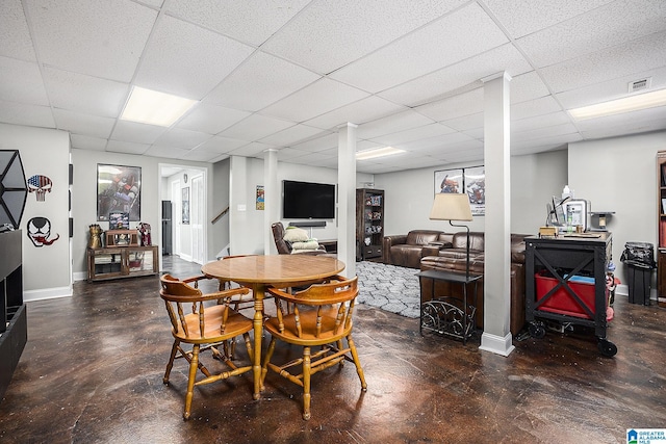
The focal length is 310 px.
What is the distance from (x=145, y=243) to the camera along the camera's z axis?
602 cm

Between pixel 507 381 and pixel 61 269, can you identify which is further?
pixel 61 269

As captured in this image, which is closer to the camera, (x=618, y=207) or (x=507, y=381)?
(x=507, y=381)

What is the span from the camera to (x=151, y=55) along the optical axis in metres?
2.39

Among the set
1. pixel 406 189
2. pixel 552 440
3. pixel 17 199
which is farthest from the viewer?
pixel 406 189

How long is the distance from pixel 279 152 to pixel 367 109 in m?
2.91

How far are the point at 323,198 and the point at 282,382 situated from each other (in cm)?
598

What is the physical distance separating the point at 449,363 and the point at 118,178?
258 inches

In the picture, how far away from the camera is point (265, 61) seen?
252cm

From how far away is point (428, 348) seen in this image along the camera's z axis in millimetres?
2785

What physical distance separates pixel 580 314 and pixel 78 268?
7.51 meters

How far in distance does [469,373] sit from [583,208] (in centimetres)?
224

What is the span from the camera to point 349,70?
104 inches

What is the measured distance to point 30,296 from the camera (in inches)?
169

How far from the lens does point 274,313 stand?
3.72 meters

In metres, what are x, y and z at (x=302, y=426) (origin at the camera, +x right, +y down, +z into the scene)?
(-0.17, 1.17, 1.74)

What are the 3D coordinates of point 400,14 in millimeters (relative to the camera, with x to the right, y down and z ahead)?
(419, -1300, 1910)

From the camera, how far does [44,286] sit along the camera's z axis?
443 cm

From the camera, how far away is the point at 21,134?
4.25 meters

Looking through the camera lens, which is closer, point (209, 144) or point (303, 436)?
point (303, 436)

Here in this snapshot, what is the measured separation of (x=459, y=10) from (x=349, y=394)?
8.41 ft

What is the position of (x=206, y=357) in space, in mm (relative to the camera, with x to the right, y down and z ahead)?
(-1091, 1167, 2639)

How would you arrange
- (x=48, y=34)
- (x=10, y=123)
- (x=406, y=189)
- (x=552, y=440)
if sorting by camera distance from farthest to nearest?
(x=406, y=189) → (x=10, y=123) → (x=48, y=34) → (x=552, y=440)
